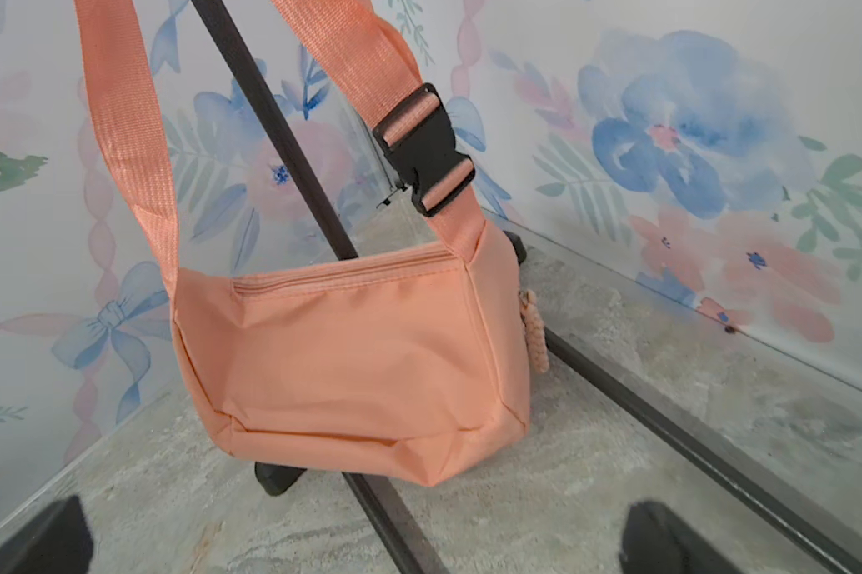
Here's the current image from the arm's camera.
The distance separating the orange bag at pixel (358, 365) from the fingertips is 321mm.
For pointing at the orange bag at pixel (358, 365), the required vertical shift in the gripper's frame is down.
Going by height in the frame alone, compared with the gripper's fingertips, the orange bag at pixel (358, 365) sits higher.
